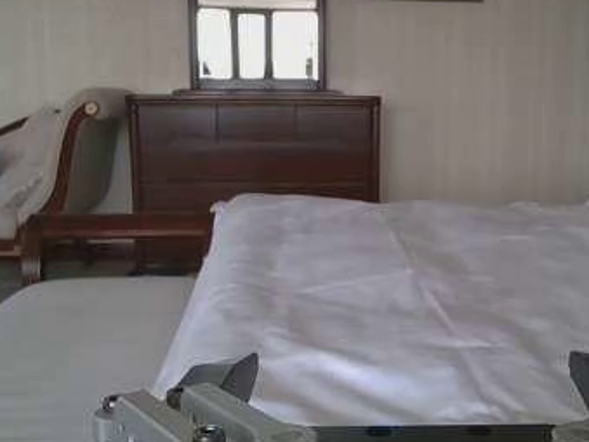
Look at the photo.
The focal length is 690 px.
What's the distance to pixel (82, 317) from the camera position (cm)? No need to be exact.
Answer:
142cm
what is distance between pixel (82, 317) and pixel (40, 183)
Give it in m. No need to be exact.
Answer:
1.74m
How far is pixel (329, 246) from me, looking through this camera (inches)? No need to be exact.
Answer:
48in
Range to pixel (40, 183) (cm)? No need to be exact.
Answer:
300cm
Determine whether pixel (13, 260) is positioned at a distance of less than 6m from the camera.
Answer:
yes
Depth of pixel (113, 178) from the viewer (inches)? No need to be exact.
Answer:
139in
